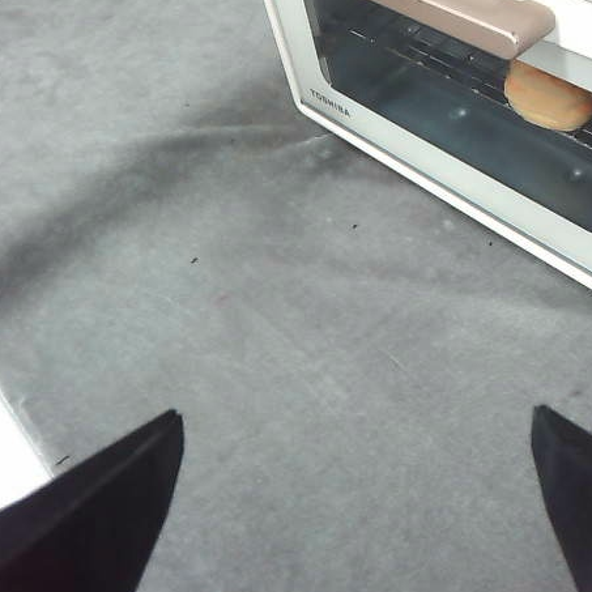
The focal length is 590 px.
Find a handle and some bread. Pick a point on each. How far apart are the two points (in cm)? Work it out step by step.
Handle: at (501, 25), depth ~ 23.5 cm
Bread: at (548, 101), depth ~ 29.9 cm
Offset across the image ~ 4.1 cm
Depth offset = 29.9 - 23.5 = 6.4 cm
Straight-line distance = sqrt(offset across the image**2 + depth offset**2) = sqrt(4.1**2 + 6.4**2) = 7.6 cm
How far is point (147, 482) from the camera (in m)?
0.104
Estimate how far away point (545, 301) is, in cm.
38.2
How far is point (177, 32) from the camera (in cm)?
60.0
